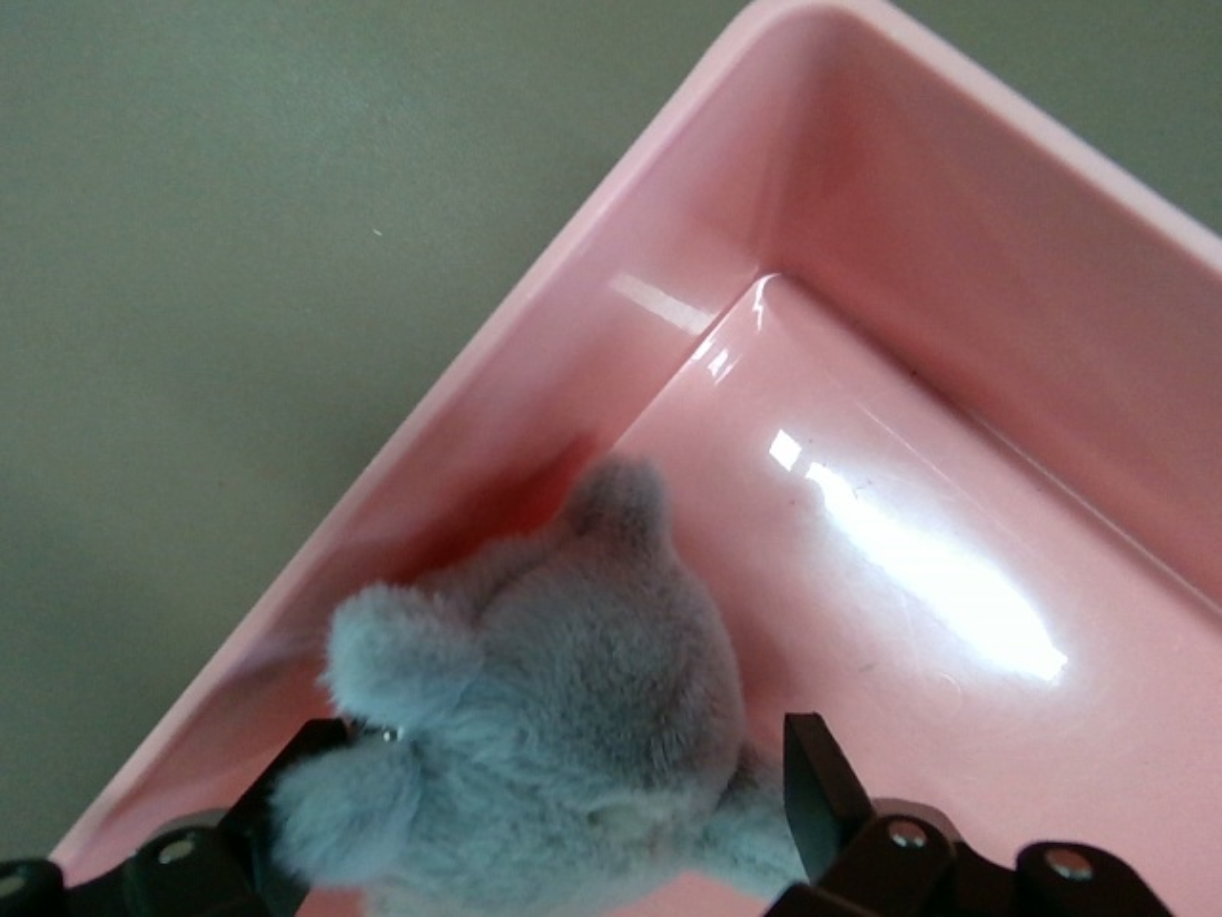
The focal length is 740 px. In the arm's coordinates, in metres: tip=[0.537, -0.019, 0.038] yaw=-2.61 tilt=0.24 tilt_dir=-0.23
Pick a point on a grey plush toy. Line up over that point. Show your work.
Grey plush toy: at (554, 759)
Going straight down, the gripper lands at: (566, 730)
Error right in the image ≈ 0.006 m
Error up in the image ≈ 0.006 m, after correcting for the viewing angle (in raw pixels, the point is below the landing spot)
Image right, in the arm's axes = (cos(yaw), sin(yaw)) = (cos(-2.61), sin(-2.61)) = (-0.862, -0.507)
Image up, in the arm's axes = (-sin(yaw), cos(yaw)) = (0.507, -0.862)
Move = error right × image right + error up × image up = 0.006 × (-0.862, -0.507) + 0.006 × (0.507, -0.862) = (-0.002, -0.008) m
New position = tip + move = (0.537, -0.019) + (-0.002, -0.008) = (0.535, -0.027) m
Distance to move = √((-0.002)² + (-0.008)²) = 0.008 m
Lined up to begin with (within 0.02 m)? 0.008 < 0.02, so yes
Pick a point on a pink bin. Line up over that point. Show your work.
Pink bin: at (905, 342)
Going straight down, the gripper lands at: (566, 730)
Error right in the image ≈ 0.082 m
Error up in the image ≈ 0.090 m
Image right, in the arm's axes = (cos(yaw), sin(yaw)) = (cos(-2.61), sin(-2.61)) = (-0.862, -0.507)
Image up, in the arm's axes = (-sin(yaw), cos(yaw)) = (0.507, -0.862)
Move = error right × image right + error up × image up = 0.082 × (-0.862, -0.507) + 0.090 × (0.507, -0.862) = (-0.025, -0.119) m
New position = tip + move = (0.537, -0.019) + (-0.025, -0.119) = (0.512, -0.138) m
Distance to move = √((-0.025)² + (-0.119)²) = 0.122 m
Lined up to begin with (within 0.02 m)? 0.122 ≥ 0.02, so no
